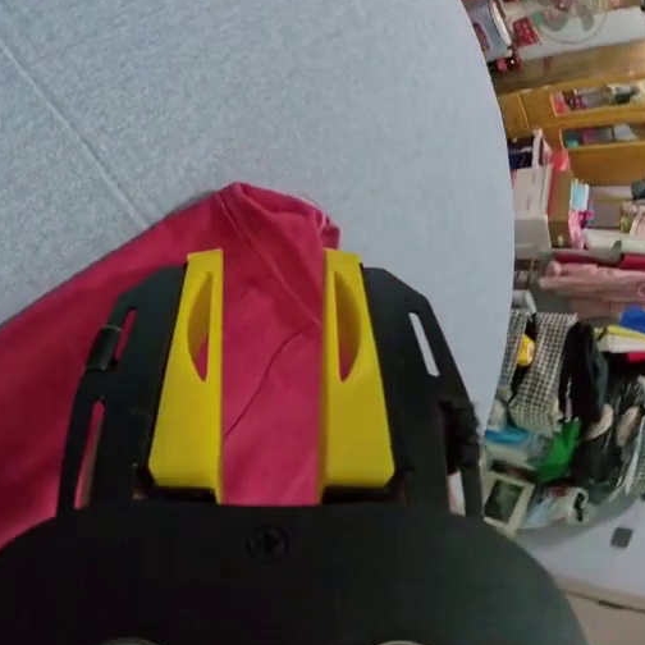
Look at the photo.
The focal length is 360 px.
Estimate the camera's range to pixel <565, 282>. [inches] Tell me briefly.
Measured from the camera, pixel <565, 282> is 76.9 inches away.
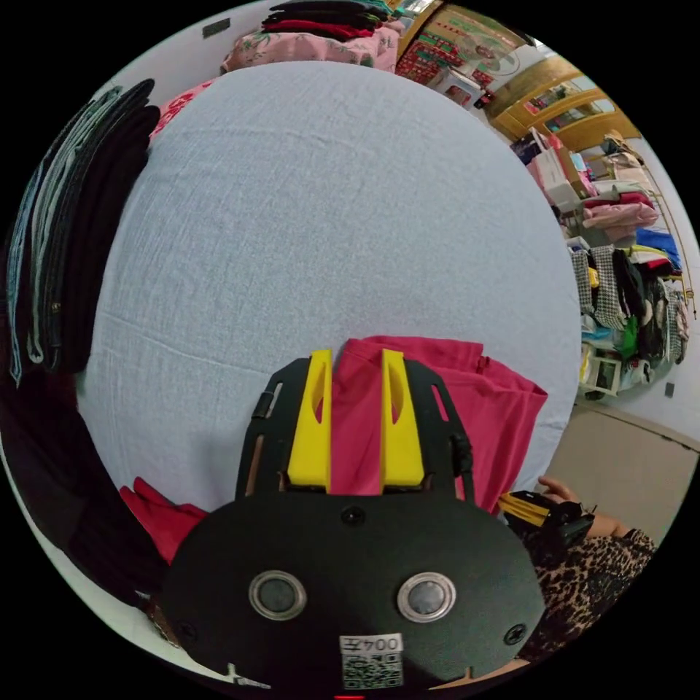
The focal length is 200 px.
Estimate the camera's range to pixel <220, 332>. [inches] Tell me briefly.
Measured from the camera, pixel <220, 332> is 7.2 inches away.
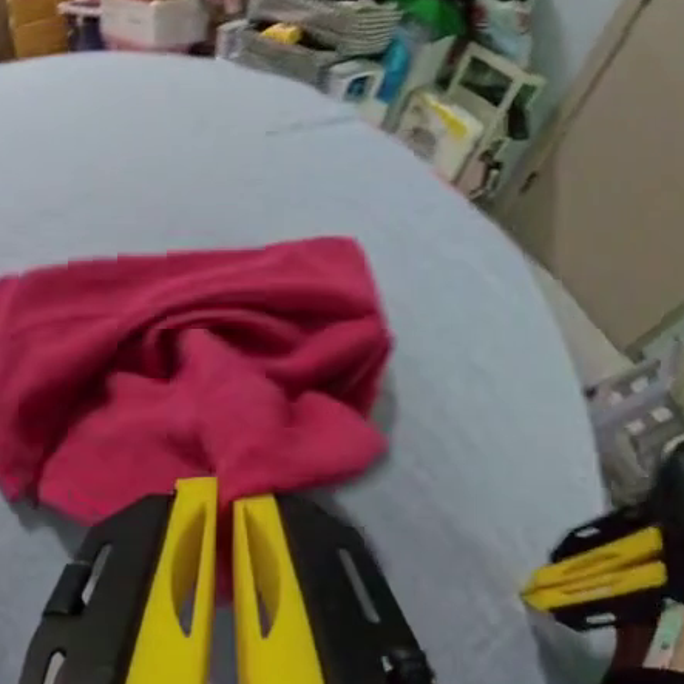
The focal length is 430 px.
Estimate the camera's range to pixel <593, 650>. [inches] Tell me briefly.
Measured from the camera, pixel <593, 650> is 8.5 inches away.
